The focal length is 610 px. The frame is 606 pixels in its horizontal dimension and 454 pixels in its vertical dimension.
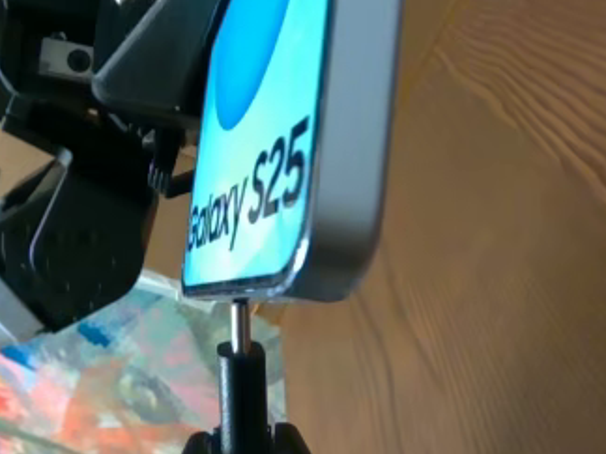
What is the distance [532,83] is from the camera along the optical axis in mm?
543

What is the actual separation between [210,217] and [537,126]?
0.464m

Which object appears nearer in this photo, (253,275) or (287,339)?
(253,275)

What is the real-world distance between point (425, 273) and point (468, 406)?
161 millimetres

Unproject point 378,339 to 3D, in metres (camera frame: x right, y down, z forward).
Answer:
(0.074, 0.114, 0.624)

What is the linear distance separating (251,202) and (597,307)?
35.4 centimetres

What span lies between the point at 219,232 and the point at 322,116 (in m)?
0.035

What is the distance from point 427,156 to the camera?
2.247ft

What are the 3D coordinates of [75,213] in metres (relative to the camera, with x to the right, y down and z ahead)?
(-0.089, -0.005, 0.230)

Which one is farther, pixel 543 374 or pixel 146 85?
pixel 543 374

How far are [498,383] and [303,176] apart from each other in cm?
41.2

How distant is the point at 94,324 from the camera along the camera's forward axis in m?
0.990

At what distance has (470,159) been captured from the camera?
593mm

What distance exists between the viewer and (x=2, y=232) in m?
0.237

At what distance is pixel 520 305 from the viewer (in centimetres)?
44.2

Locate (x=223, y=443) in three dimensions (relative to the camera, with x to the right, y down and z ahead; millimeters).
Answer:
(-12, 32, 87)

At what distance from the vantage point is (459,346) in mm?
491

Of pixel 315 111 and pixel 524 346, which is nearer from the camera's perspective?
pixel 315 111

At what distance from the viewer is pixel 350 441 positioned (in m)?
0.595

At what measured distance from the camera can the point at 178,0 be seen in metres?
0.113

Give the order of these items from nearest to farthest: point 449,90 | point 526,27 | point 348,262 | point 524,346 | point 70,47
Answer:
point 348,262 < point 70,47 < point 524,346 < point 526,27 < point 449,90

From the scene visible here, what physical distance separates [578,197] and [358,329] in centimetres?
30.8

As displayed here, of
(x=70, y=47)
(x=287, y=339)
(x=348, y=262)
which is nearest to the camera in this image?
(x=348, y=262)
